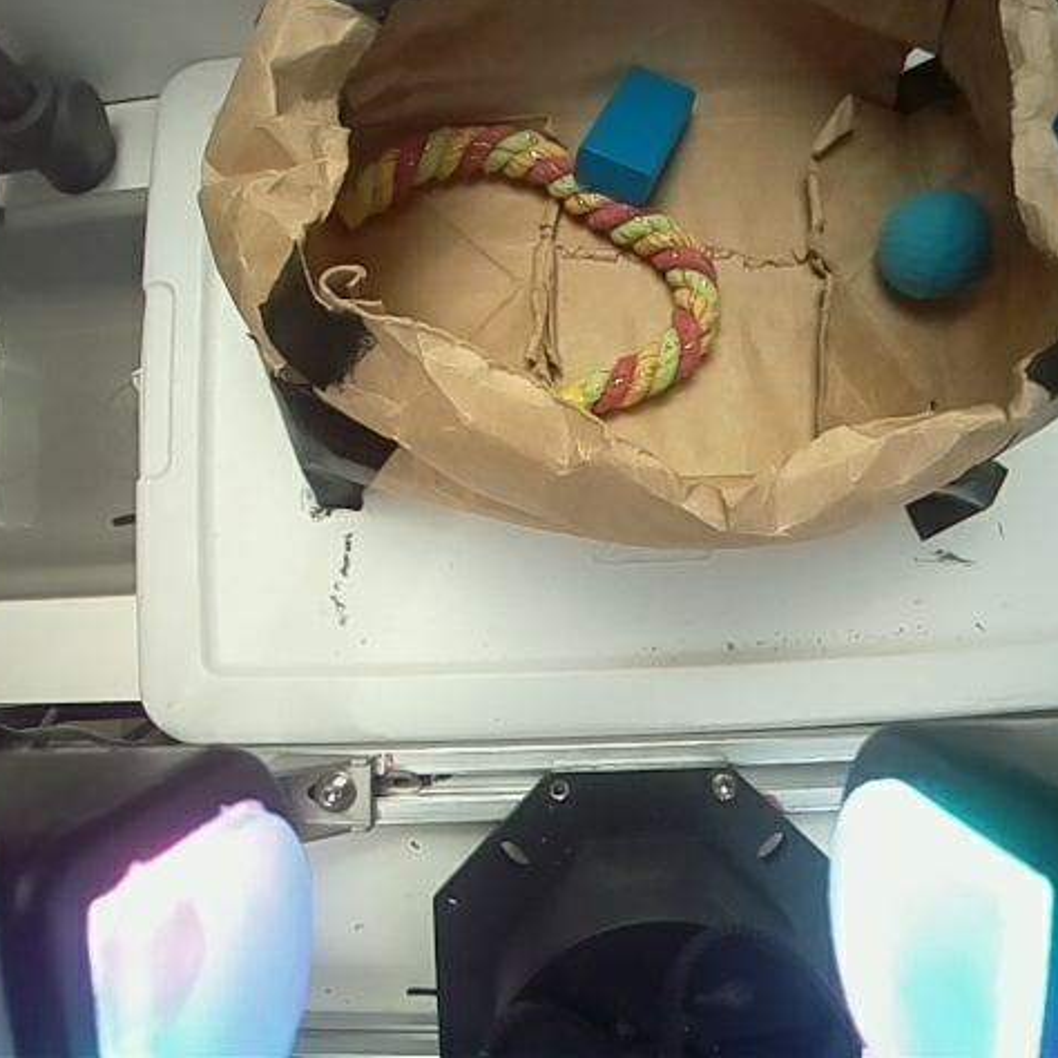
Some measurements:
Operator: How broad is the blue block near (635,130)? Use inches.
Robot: I'd estimate 1.2 inches.
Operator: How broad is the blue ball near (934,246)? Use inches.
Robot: I'd estimate 1.6 inches.
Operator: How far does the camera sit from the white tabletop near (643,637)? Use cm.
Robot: Its depth is about 27.9 centimetres.
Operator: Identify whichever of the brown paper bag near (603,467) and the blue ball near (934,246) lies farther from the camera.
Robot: My answer is the blue ball.
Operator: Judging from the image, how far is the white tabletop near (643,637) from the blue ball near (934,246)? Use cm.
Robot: 17.7 centimetres or so.
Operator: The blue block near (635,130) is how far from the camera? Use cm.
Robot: It's 27.2 centimetres away.
